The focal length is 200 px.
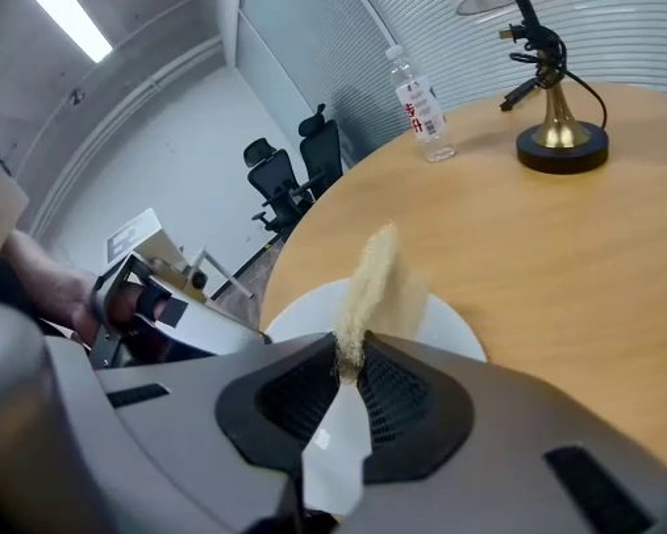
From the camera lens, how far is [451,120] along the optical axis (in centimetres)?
44.7

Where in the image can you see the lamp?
(558, 138)

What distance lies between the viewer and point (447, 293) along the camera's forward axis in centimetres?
15.9

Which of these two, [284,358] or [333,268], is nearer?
[284,358]

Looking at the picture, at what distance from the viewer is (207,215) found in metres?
2.49

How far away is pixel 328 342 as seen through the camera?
0.10m

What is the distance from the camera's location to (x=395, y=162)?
0.46 meters

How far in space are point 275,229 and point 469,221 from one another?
6.870ft

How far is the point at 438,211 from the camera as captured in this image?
23.4 centimetres

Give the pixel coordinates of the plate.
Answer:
(447,328)

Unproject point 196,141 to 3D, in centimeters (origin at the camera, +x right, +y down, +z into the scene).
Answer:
(-188.0, -159.2, 207.4)

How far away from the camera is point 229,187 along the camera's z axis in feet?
7.99

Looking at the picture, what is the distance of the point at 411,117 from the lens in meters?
0.28

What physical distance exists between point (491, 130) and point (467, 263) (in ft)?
1.17

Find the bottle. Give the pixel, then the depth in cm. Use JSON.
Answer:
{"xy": [419, 107], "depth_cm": 25.5}

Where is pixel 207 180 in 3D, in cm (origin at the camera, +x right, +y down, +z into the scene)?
(-173.8, -110.5, 231.6)

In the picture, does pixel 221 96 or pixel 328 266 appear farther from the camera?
pixel 221 96

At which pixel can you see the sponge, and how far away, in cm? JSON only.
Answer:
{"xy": [370, 282], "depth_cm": 11.7}

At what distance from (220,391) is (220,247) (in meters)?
3.12

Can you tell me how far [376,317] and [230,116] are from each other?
123.58 inches
